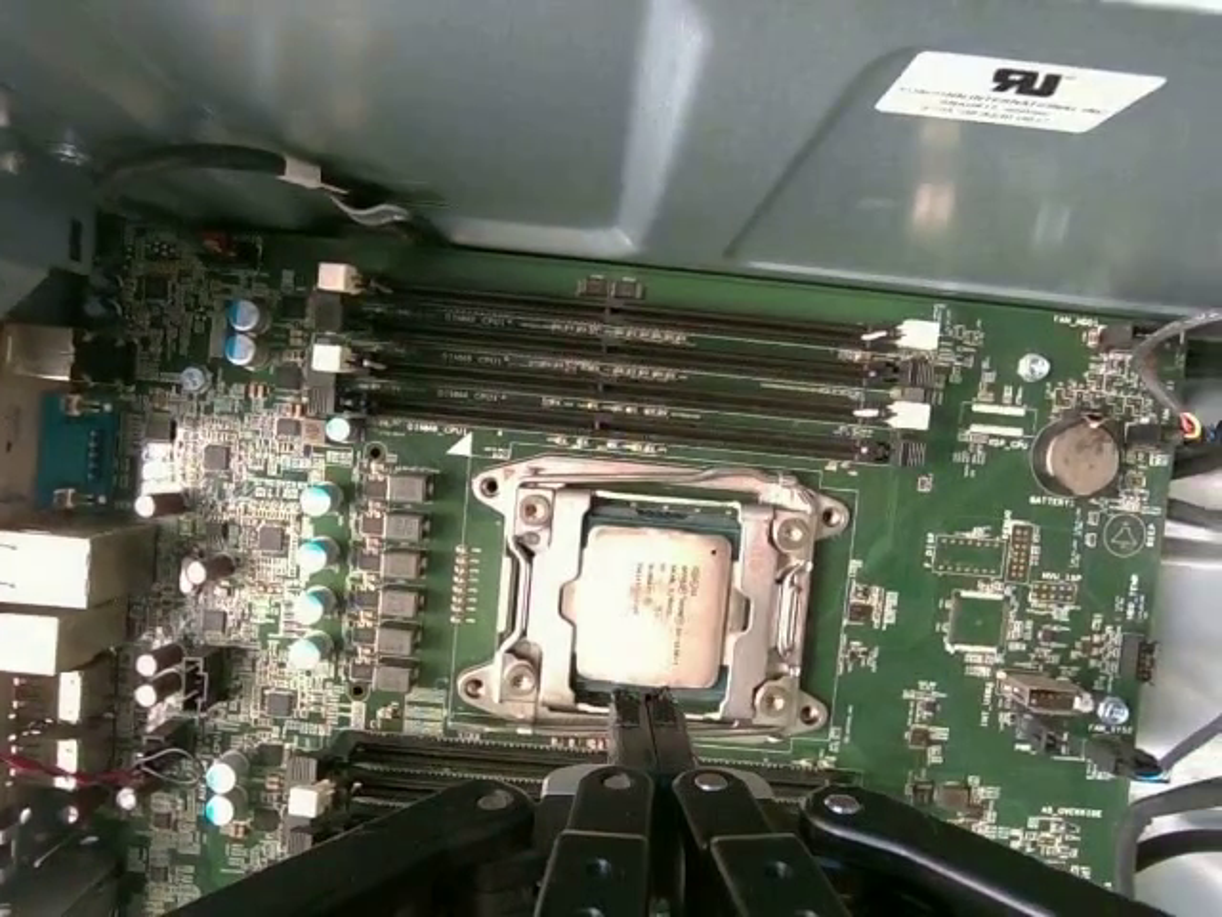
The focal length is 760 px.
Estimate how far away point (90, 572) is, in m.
0.181
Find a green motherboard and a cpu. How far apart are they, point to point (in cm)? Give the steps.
Green motherboard: at (953, 556), depth ≈ 21.3 cm
Cpu: at (650, 602), depth ≈ 20.4 cm
Difference in the image plane ≈ 8.7 cm
Depth difference = 21.3 - 20.4 = 0.9 cm
Straight-line distance = sqrt(difference in the image plane^2 + depth difference^2) = sqrt(8.7^2 + 0.9^2) = 8.7 cm
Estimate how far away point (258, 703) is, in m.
0.212
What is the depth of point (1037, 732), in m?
0.210
